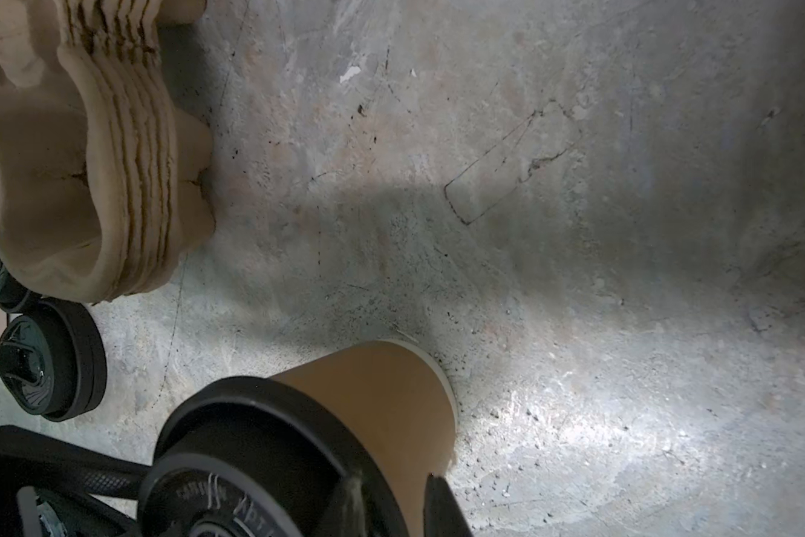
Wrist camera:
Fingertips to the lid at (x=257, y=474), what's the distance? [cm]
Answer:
I estimate 3.0 cm.
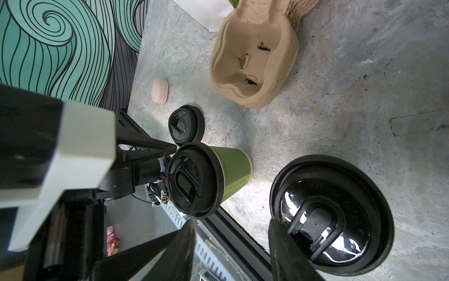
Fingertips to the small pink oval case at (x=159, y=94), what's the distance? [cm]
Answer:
I estimate 38.0 cm.
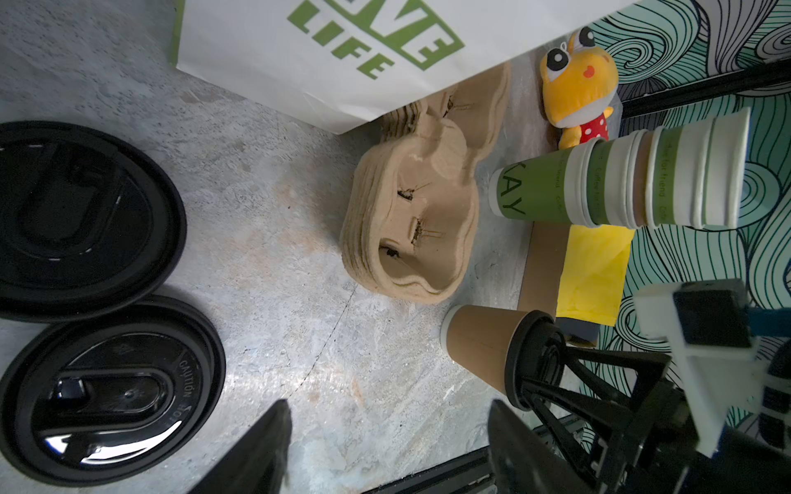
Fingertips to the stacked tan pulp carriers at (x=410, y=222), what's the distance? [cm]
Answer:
I estimate 16.6 cm.
